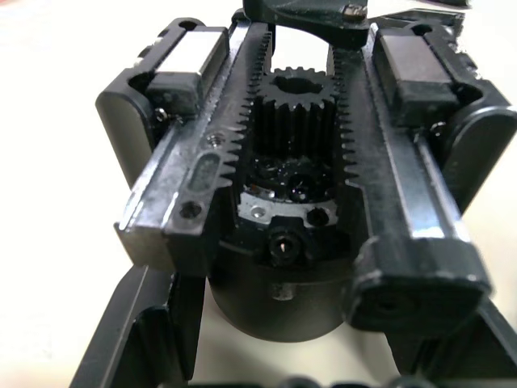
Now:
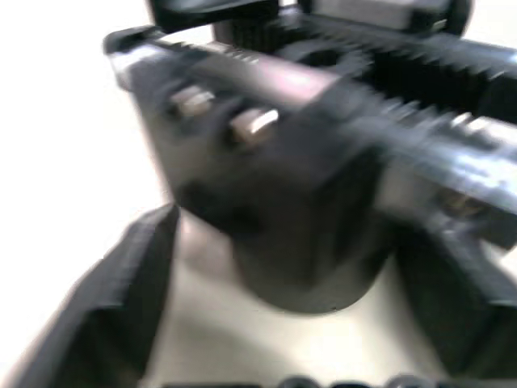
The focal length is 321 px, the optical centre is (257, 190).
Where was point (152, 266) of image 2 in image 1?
on the gripper
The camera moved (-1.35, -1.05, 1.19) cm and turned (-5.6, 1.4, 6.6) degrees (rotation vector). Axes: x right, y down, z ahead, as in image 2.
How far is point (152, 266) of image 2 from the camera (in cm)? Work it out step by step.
Same point in image 1: it moves with the camera, so can't triangulate
Depth ≈ 7.5 cm
